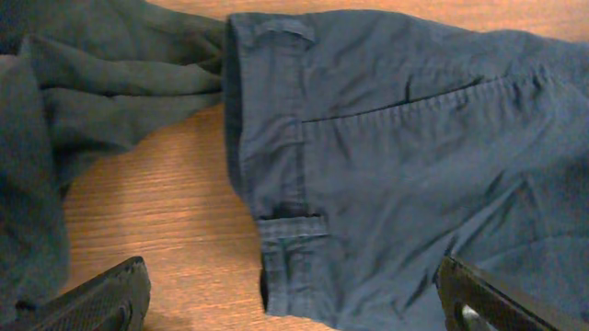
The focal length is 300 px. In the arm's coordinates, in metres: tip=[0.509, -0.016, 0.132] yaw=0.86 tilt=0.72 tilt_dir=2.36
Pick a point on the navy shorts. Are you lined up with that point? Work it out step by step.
Navy shorts: at (414, 157)
Where the gripper would land, going straight down: (284, 259)
Offset right in the image: about 0.092 m
Offset up in the image: about 0.070 m
Image right, in the arm's axes = (cos(yaw), sin(yaw)) = (cos(0.86), sin(0.86)) = (0.652, 0.758)
Image up, in the arm's axes = (-sin(yaw), cos(yaw)) = (-0.758, 0.652)
Move = offset right * image right + offset up * image up = 0.092 * (0.652, 0.758) + 0.070 * (-0.758, 0.652) = (0.007, 0.115) m
New position = tip + move = (0.509, -0.016) + (0.007, 0.115) = (0.516, 0.099) m
Distance to move = sqrt(0.007^2 + 0.115^2) = 0.115 m
Lined up (within 0.02 m)? 0.115 >= 0.02, so no
